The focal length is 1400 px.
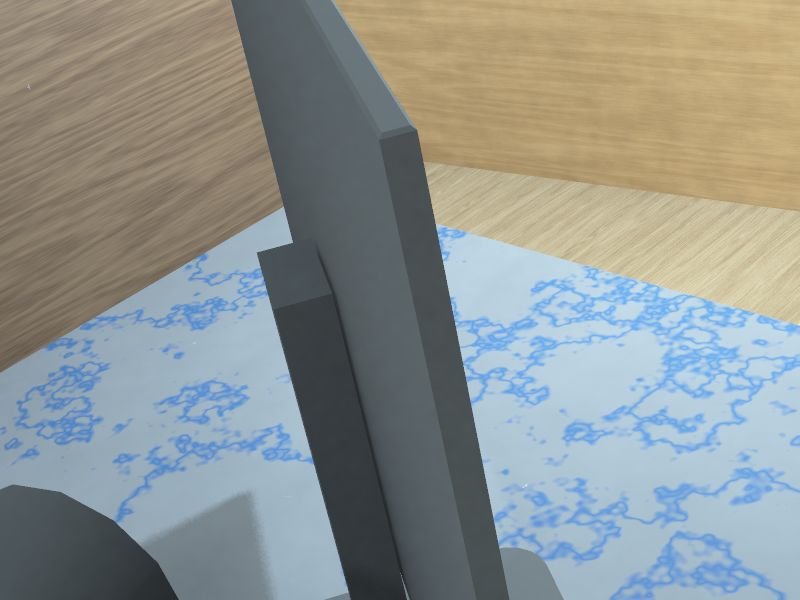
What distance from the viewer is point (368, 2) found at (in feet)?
9.97

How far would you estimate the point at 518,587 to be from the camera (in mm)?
801

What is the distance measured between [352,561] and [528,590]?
187 mm

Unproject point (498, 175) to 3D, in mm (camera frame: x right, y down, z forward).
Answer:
(214, -271, 3049)

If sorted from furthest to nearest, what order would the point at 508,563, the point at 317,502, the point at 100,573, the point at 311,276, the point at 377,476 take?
the point at 317,502 > the point at 508,563 > the point at 377,476 > the point at 311,276 > the point at 100,573

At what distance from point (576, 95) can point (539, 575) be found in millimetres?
2128

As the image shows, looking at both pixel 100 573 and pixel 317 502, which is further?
pixel 317 502

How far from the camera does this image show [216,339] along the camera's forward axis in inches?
44.56

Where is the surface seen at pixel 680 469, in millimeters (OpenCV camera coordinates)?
(176, 106, 881)

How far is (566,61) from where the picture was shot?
9.215 feet

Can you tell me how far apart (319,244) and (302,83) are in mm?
162

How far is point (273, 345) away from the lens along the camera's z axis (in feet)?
3.63

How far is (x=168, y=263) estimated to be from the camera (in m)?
1.25

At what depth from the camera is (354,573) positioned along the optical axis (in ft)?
2.12

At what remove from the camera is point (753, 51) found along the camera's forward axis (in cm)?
255.2

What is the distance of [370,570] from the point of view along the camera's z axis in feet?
2.12

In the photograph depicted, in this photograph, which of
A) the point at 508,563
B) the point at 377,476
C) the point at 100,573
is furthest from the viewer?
the point at 508,563

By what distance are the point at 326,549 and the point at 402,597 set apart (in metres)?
0.23

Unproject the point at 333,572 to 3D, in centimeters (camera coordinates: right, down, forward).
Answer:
(-4.1, 16.7, 85.8)

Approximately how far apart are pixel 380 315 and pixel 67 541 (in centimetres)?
18.5

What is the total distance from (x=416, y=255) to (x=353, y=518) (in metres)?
0.35

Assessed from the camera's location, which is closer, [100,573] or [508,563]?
[100,573]

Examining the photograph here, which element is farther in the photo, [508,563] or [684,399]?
[684,399]
